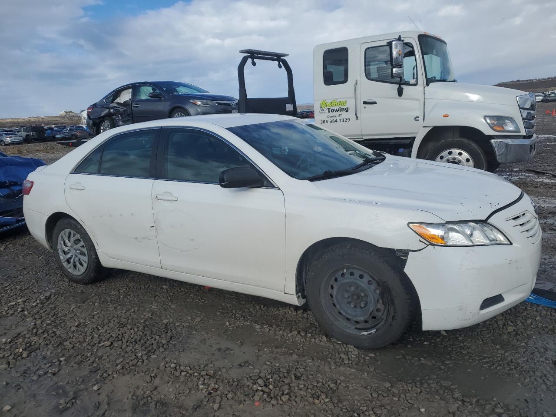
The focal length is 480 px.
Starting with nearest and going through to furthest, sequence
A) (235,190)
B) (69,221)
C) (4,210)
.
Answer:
(235,190) → (69,221) → (4,210)

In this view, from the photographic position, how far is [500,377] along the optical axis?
2.85 m

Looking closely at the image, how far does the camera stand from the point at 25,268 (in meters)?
5.54

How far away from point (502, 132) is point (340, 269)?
5285 mm

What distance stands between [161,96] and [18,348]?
26.8ft

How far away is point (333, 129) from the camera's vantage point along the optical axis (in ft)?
27.4

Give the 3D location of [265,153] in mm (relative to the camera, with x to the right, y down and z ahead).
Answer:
(-100, -432, 3717)

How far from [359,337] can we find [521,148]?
5.45 meters

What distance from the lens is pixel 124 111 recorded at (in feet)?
38.3

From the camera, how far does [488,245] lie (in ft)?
9.59

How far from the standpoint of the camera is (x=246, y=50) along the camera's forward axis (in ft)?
26.5

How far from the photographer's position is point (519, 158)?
7344mm

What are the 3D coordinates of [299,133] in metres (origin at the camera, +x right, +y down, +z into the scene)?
(0.20, -0.67, 4.27)

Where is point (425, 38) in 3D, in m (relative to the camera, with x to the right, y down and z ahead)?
(2.39, -2.74, 7.68)

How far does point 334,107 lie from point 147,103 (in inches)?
194

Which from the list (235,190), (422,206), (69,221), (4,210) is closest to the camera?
(422,206)

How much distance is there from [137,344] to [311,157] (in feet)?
6.47

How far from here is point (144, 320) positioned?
3.96 m

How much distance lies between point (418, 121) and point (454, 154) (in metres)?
0.79

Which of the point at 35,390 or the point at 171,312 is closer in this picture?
the point at 35,390

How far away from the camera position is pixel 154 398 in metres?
2.87

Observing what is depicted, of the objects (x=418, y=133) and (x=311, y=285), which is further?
(x=418, y=133)

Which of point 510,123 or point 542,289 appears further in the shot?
point 510,123
